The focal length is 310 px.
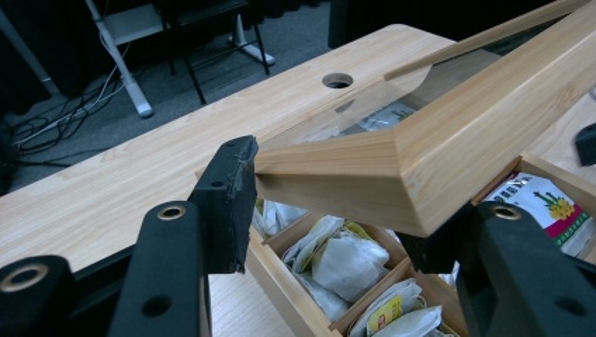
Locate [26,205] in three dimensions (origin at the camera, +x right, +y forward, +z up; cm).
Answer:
(-31.2, 34.7, -4.2)

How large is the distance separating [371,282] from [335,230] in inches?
1.65

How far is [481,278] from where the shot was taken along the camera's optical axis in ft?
0.24

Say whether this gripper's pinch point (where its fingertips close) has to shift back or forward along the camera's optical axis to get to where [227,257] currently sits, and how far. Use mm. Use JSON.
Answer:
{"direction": "back", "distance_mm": 28}

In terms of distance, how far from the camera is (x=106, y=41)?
5.242ft

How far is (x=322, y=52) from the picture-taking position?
2.02 meters

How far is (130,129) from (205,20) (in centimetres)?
66.6

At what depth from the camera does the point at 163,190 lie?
349mm

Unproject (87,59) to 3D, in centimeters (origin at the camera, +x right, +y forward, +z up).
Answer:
(-127.2, 183.0, 66.2)

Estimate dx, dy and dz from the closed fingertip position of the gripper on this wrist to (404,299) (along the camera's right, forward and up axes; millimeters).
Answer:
(58, 82, -82)

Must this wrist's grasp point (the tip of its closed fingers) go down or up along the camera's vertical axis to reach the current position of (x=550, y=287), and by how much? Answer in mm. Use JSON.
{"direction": "down", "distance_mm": 18}

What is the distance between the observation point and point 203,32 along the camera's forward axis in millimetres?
2144

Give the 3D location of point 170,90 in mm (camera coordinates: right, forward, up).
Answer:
(-748, 1786, 461)

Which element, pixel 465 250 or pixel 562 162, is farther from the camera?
pixel 562 162

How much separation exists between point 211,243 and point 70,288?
3.1 cm

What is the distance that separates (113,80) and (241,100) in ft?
5.88

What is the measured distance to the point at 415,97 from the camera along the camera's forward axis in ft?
1.02

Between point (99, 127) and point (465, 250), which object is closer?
point (465, 250)

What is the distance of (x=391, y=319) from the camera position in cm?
18.9

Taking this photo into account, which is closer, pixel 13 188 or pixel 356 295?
pixel 356 295

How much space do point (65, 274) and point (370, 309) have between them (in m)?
0.17

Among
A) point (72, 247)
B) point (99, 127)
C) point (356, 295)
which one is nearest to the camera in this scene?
point (356, 295)

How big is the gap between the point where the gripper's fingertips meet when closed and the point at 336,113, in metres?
0.20

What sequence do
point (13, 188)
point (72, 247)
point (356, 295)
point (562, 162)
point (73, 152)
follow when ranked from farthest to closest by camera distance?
point (73, 152)
point (13, 188)
point (562, 162)
point (72, 247)
point (356, 295)

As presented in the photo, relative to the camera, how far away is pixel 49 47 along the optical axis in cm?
160.8

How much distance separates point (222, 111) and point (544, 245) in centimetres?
43.4

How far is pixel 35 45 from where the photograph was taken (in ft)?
5.15
